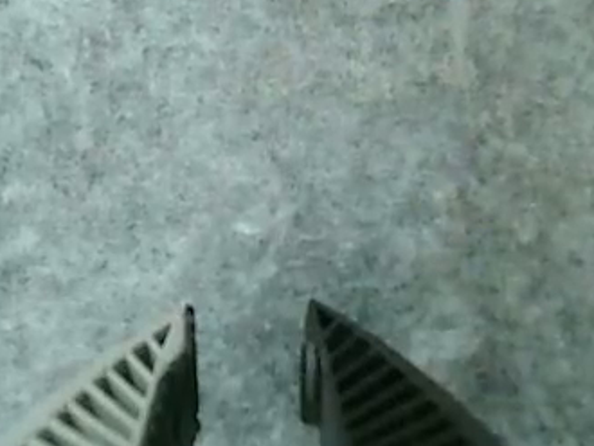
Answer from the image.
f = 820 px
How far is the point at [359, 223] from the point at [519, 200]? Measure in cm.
2.8 cm

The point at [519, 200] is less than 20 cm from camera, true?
yes

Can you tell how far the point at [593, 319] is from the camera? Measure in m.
0.142 m

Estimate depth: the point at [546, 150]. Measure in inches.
5.7 in

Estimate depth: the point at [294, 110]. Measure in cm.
14.7 cm

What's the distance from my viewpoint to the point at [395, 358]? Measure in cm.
11.1 cm

